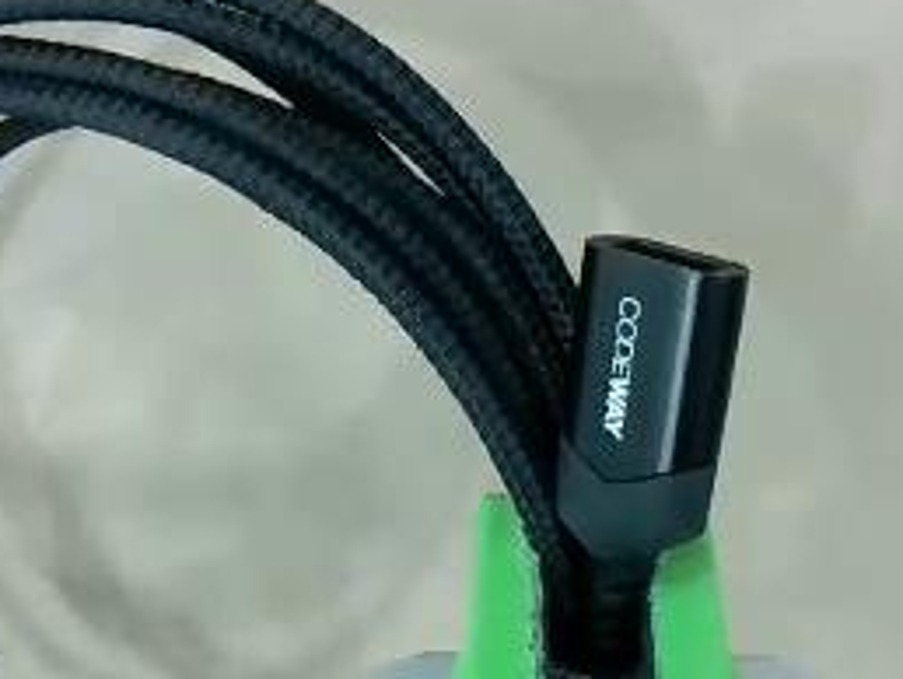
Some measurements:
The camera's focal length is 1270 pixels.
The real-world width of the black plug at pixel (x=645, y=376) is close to 16 millimetres.
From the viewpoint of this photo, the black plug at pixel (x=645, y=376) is 131 millimetres away.
